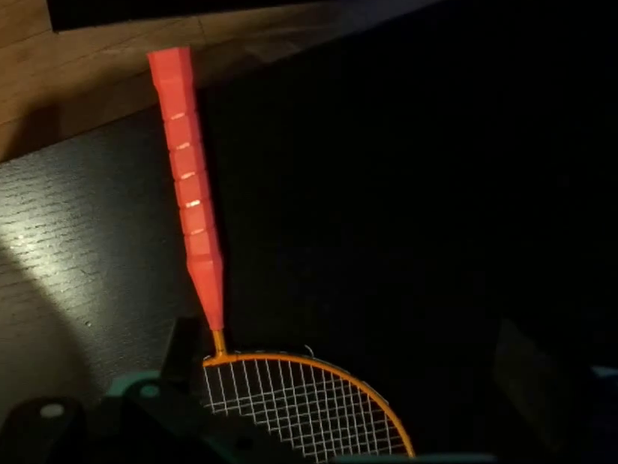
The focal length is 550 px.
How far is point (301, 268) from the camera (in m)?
0.428
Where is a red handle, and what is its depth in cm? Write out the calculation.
Location: (170, 61)
Opposite edges: (168, 49), (221, 329)
Apparent size = √((221 − 168)² + (329 − 49)²) = 285 px
Physical size ≈ 19.9 cm
Distance from the camera = focal length × physical size ÷ apparent size = 550 × 19.9 ÷ 285 = 38.4 cm
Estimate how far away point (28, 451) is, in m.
0.094
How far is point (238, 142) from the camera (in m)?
0.399
